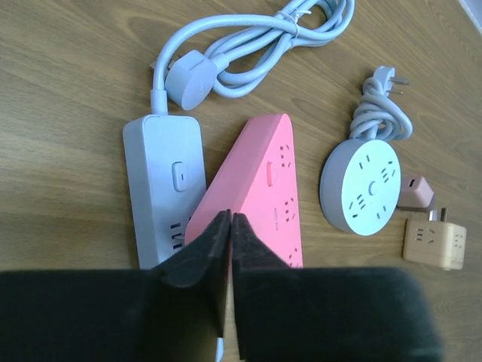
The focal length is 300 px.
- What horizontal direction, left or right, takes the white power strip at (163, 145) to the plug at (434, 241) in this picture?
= right
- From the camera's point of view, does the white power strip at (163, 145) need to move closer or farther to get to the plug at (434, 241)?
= farther
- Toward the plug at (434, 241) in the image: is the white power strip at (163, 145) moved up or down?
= down
